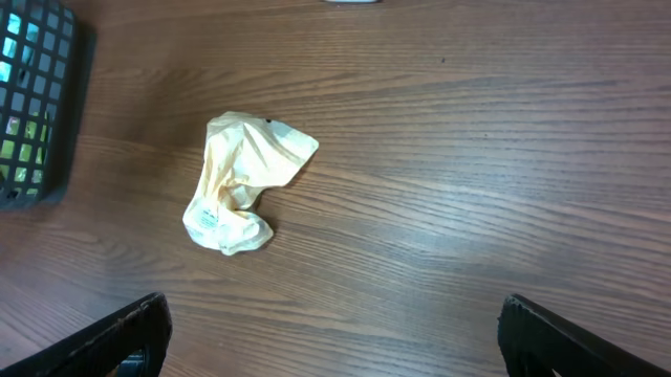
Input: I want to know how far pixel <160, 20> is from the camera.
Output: around 55.8 cm
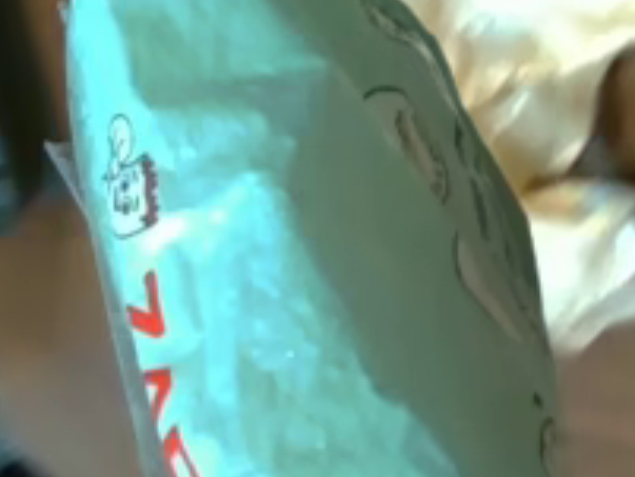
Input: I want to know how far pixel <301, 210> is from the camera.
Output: around 8.1 cm
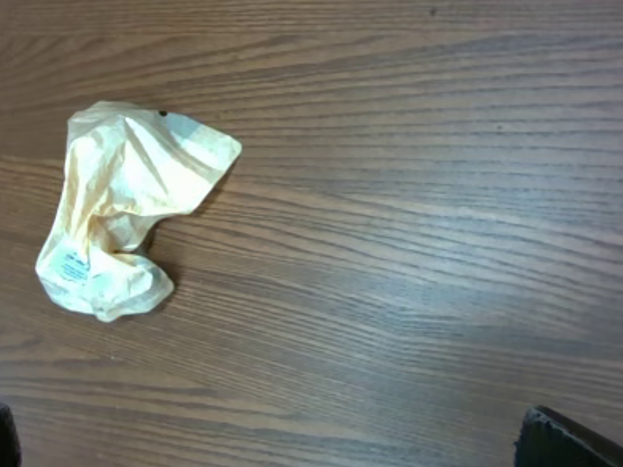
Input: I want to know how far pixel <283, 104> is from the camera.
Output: around 40.1 cm
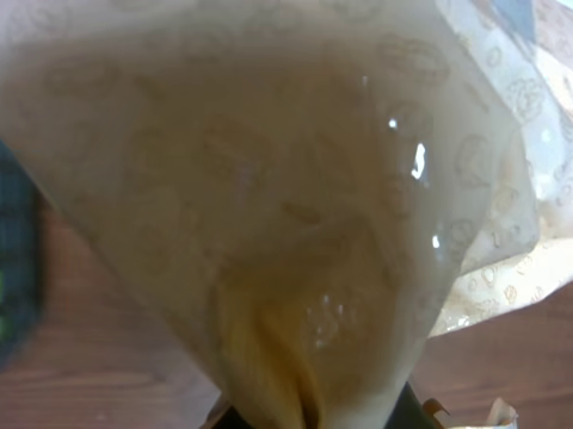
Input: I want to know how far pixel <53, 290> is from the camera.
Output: around 40.5 cm
